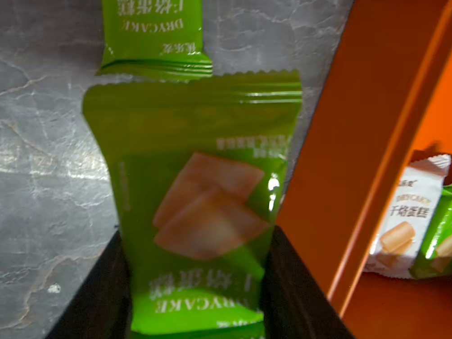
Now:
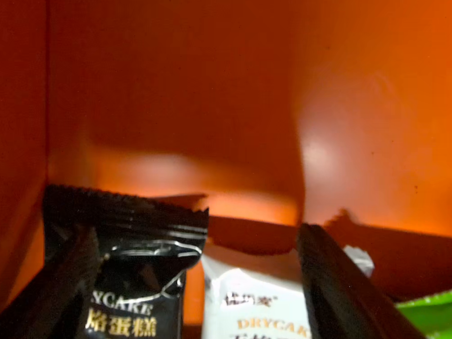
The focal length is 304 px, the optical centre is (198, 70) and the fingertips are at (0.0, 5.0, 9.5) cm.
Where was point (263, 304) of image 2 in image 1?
[409, 185]
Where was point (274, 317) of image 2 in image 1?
[412, 193]
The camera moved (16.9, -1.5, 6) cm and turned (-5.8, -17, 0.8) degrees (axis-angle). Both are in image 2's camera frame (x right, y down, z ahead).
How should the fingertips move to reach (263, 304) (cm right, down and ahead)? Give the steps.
Match in image 1: (409, 185)
Lens distortion: small
Without the rotation = (409, 185) rotated by (5.8, 17, -0.8) degrees = (572, 177)
Parallax in x = 572 − 263 = 309 px
Pixels from centre = 572 − 198 = 374 px
Depth = (focal length × move right − pixels from centre × move ahead) ÷ parallax = (304 × 16.9 − 374 × 6) ÷ 309 = (5137.6 − 2244) ÷ 309 = 2893.6 ÷ 309 = 9.4 cm
Right of the camera ≈ 2.0 cm
Down from the camera ≈ 6.8 cm
Offset = (right, down, depth) − fingertips = (2.0, 6.8, 9.4) − (0.0, 5.0, 9.5) = (2.0, 1.8, -0.1) cm
Would closing now pinch that exact spot? maybe
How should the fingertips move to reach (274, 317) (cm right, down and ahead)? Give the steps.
Match in image 1: (412, 193)
Lens distortion: small
Without the rotation = (412, 193) rotated by (5.8, 17, -0.8) degrees = (576, 187)
Parallax in x = 576 − 274 = 302 px
Pixels from centre = 576 − 198 = 378 px
Depth = (focal length × move right − pixels from centre × move ahead) ÷ parallax = (304 × 16.9 − 378 × 6) ÷ 302 = (5137.6 − 2268) ÷ 302 = 2869.6 ÷ 302 = 9.5 cm
Right of the camera ≈ 2.4 cm
Down from the camera ≈ 7.2 cm
Offset = (right, down, depth) − fingertips = (2.4, 7.2, 9.5) − (0.0, 5.0, 9.5) = (2.4, 2.2, 0.0) cm
Would closing now pinch that exact spot? no
